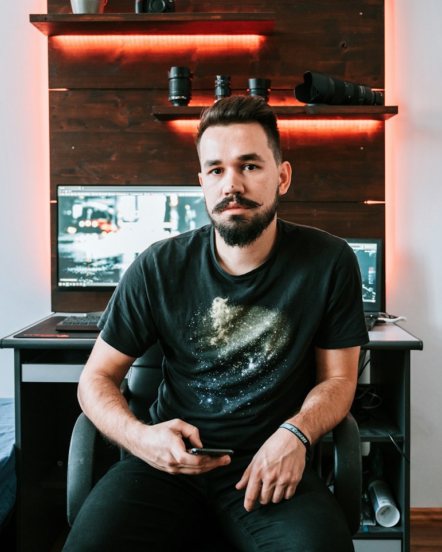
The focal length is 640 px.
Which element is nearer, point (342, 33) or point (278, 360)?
point (278, 360)

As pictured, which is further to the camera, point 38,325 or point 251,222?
point 38,325

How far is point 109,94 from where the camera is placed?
102 inches

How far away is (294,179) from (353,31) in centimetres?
63

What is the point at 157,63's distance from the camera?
2590 mm

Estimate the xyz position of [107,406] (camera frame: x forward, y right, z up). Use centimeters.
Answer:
(145, -26, -30)

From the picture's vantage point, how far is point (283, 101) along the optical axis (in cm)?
258

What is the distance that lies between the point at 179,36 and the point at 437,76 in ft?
3.43

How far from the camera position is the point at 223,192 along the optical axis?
1.49 m

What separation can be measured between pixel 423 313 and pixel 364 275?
0.37m

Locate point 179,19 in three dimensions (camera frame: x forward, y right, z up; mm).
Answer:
(2406, -156, 964)

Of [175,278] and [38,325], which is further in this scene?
[38,325]

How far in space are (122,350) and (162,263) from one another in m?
0.23

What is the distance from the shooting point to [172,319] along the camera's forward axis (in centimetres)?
153

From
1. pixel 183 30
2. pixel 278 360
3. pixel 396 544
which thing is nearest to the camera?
pixel 278 360

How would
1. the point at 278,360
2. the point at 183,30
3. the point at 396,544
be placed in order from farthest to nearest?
the point at 183,30, the point at 396,544, the point at 278,360

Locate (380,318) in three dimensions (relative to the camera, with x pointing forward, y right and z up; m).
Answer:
(2.39, 0.59, -0.16)

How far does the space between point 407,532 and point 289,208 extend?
1.26 m

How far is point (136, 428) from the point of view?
1.39 metres

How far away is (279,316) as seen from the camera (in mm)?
1506

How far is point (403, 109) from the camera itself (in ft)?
8.51

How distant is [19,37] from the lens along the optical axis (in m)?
2.61

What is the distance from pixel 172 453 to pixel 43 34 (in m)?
1.96
